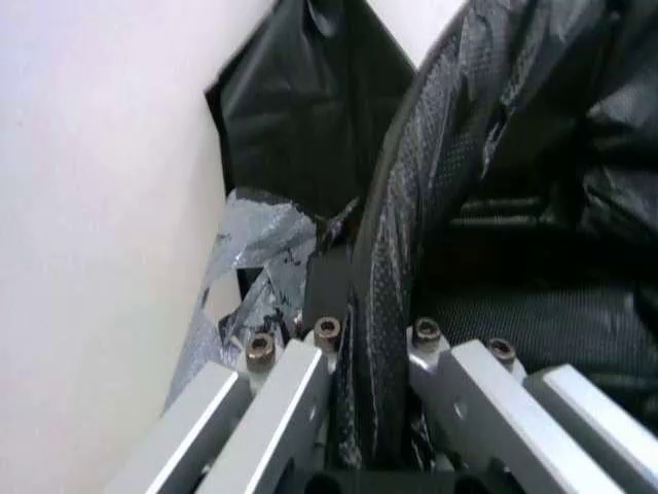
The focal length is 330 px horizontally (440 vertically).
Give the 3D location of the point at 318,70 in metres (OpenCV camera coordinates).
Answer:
(-0.011, -0.168, 0.413)

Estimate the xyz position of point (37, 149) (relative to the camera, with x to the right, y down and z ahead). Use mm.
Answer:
(-274, -71, 310)

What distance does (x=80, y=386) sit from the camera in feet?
1.24

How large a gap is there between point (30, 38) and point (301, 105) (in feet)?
0.85

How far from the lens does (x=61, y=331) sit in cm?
35.5

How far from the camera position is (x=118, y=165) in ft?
1.14

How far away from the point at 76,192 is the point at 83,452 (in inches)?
9.35

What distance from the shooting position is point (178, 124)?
371 mm

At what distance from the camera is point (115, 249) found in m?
0.36

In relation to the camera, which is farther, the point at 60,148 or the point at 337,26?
the point at 337,26

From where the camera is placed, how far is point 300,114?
40.9cm

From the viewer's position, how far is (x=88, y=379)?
1.249ft

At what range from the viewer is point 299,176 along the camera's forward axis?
428mm

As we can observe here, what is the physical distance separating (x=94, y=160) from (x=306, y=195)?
0.778ft

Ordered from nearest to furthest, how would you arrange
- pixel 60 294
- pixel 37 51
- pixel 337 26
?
pixel 37 51, pixel 60 294, pixel 337 26

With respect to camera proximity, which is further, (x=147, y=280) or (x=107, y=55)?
(x=147, y=280)

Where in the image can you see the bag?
[396,268]

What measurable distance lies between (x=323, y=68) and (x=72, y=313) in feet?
1.17
